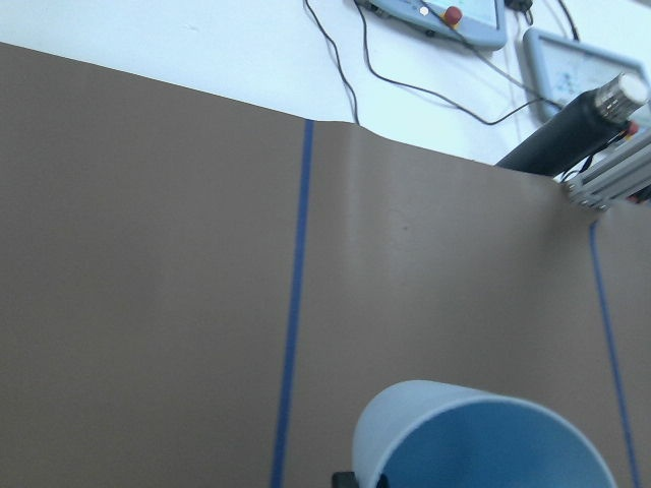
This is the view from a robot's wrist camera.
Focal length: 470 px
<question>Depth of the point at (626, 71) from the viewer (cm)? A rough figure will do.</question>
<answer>95</answer>
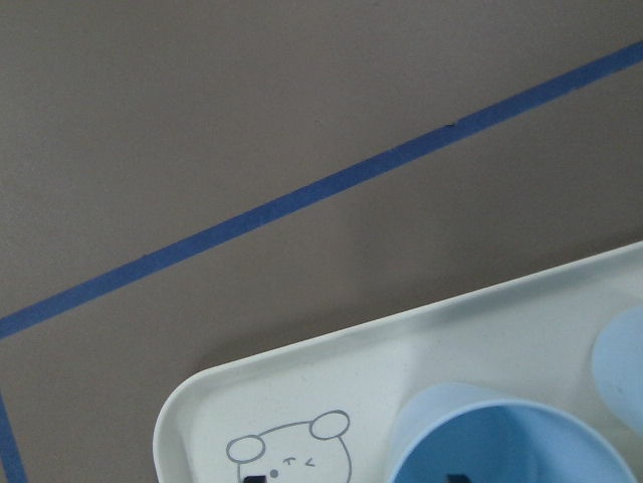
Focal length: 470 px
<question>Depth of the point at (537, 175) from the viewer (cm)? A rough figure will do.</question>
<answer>23</answer>
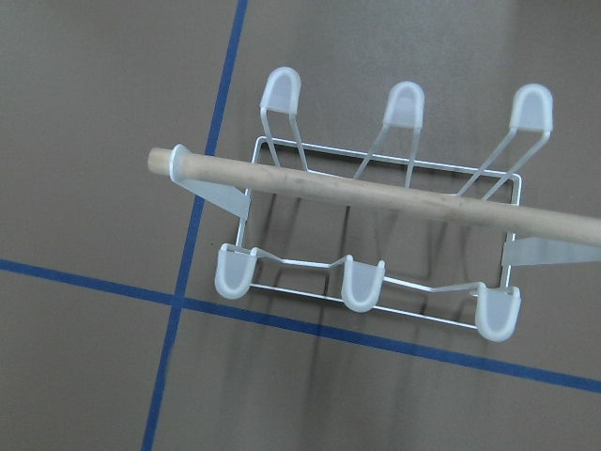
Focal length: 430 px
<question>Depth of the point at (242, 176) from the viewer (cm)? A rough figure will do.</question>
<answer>22</answer>
